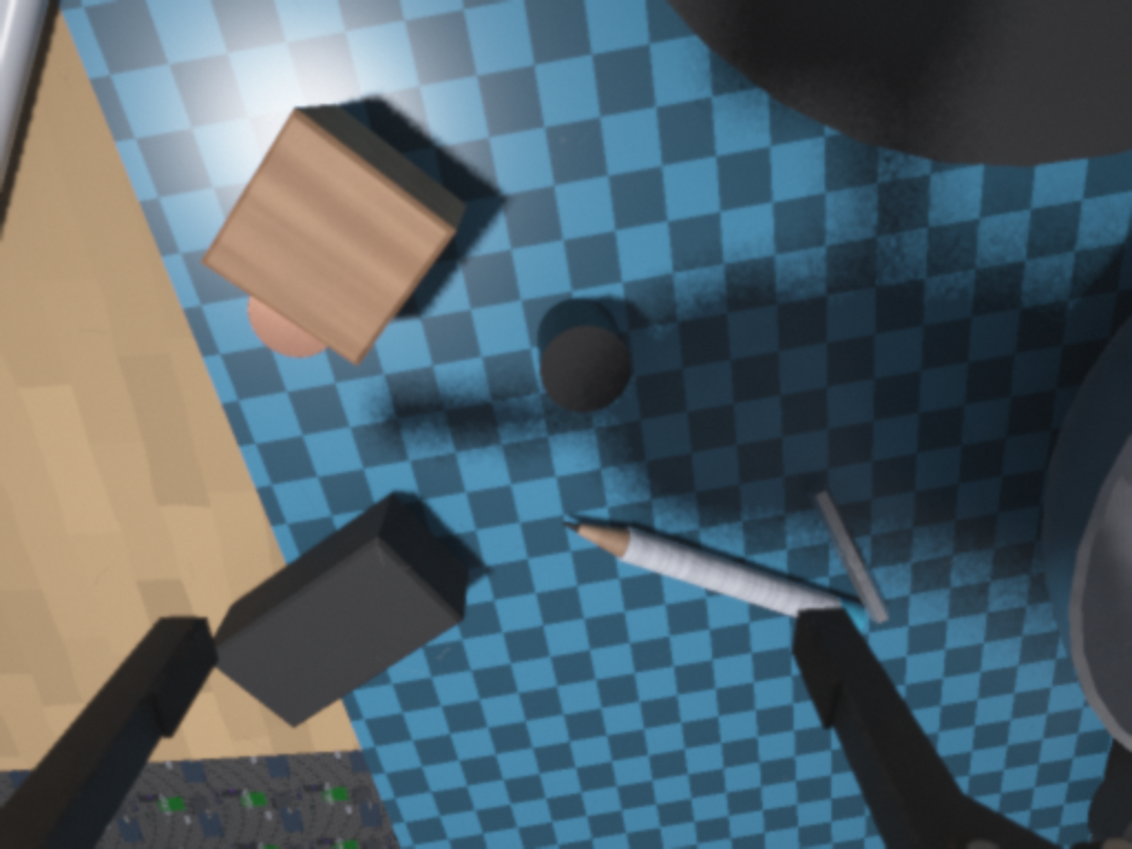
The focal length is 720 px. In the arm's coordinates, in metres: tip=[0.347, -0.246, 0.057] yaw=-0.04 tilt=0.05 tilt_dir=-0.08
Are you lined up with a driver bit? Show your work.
Driver bit: at (847, 551)
Where the gripper would land: (509, 403)
Error right in the image ≈ 0.108 m
Error up in the image ≈ -0.054 m
Image right, in the arm's axes = (cos(yaw), sin(yaw)) = (cos(-0.04), sin(-0.04)) = (0.999, -0.040)
Image up, in the arm's axes = (-sin(yaw), cos(yaw)) = (0.040, 0.999)
Move = error right × image right + error up × image up = 0.108 × (0.999, -0.040) + (-0.054) × (0.040, 0.999) = (0.106, -0.058) m
New position = tip + move = (0.347, -0.246) + (0.106, -0.058) = (0.453, -0.304) m
Length of the move = √(0.106² + (-0.058)²) = 0.121 m
Lined up (within 0.02 m)? 0.121 ≥ 0.02, so no
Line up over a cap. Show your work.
Cap: at (582, 357)
Where the gripper would land: (509, 403)
Error right in the image ≈ 0.019 m
Error up in the image ≈ 0.023 m
Image right, in the arm's axes = (cos(yaw), sin(yaw)) = (cos(-0.04), sin(-0.04)) = (0.999, -0.040)
Image up, in the arm's axes = (-sin(yaw), cos(yaw)) = (0.040, 0.999)
Move = error right × image right + error up × image up = 0.019 × (0.999, -0.040) + 0.023 × (0.040, 0.999) = (0.020, 0.022) m
New position = tip + move = (0.347, -0.246) + (0.020, 0.022) = (0.367, -0.224) m
Length of the move = √(0.020² + 0.022²) = 0.030 m
Lined up already (within 0.02 m)? 0.030 ≥ 0.02, so no
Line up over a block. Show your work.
Block: at (334, 228)
Where the gripper would land: (509, 403)
Error right in the image ≈ -0.034 m
Error up in the image ≈ 0.057 m
Image right, in the arm's axes = (cos(yaw), sin(yaw)) = (cos(-0.04), sin(-0.04)) = (0.999, -0.040)
Image up, in the arm's axes = (-sin(yaw), cos(yaw)) = (0.040, 0.999)
Move = error right × image right + error up × image up = -0.034 × (0.999, -0.040) + 0.057 × (0.040, 0.999) = (-0.032, 0.058) m
New position = tip + move = (0.347, -0.246) + (-0.032, 0.058) = (0.315, -0.188) m
Length of the move = √((-0.032)² + 0.058²) = 0.066 m
Lined up already (within 0.02 m)? 0.066 ≥ 0.02, so no
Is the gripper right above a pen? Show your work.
Pen: at (713, 571)
Where the gripper would land: (509, 403)
Error right in the image ≈ 0.062 m
Error up in the image ≈ -0.057 m
Image right, in the arm's axes = (cos(yaw), sin(yaw)) = (cos(-0.04), sin(-0.04)) = (0.999, -0.040)
Image up, in the arm's axes = (-sin(yaw), cos(yaw)) = (0.040, 0.999)
Move = error right × image right + error up × image up = 0.062 × (0.999, -0.040) + (-0.057) × (0.040, 0.999) = (0.060, -0.059) m
New position = tip + move = (0.347, -0.246) + (0.060, -0.059) = (0.407, -0.305) m
Length of the move = √(0.060² + (-0.059)²) = 0.084 m
Lined up (within 0.02 m)? 0.084 ≥ 0.02, so no
